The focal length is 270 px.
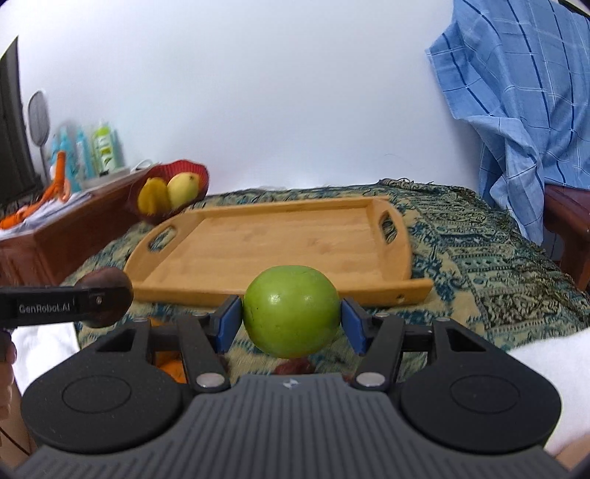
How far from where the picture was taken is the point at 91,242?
53.6 centimetres

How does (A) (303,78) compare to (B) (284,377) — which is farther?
(A) (303,78)

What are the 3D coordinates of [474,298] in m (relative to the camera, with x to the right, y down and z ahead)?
(0.190, 0.066, 0.236)

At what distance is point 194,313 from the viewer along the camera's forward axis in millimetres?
280

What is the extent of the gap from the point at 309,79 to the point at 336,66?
0.082 metres

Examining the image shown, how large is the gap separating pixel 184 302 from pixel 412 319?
0.785ft

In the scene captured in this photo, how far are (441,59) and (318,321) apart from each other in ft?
2.478

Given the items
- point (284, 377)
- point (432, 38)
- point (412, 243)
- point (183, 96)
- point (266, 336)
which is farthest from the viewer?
point (183, 96)

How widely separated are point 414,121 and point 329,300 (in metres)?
0.712

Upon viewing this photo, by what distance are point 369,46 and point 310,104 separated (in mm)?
242

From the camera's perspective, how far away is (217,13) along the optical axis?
1.984ft

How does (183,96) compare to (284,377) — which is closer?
(284,377)

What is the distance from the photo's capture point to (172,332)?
0.085m

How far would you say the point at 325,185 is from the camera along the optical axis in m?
0.785

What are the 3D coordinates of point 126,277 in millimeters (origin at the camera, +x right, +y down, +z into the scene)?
(-147, 37, 210)

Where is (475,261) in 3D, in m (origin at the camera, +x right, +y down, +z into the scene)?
(0.230, 0.034, 0.291)

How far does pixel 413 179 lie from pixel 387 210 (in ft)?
1.426

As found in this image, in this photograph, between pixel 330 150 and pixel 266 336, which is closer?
pixel 266 336

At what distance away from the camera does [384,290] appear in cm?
23.7

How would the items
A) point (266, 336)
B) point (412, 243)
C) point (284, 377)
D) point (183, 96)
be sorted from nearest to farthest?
point (284, 377) → point (266, 336) → point (412, 243) → point (183, 96)

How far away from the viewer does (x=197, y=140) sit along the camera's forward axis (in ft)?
2.609

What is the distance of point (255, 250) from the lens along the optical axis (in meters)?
0.375

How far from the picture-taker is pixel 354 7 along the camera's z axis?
0.548 m
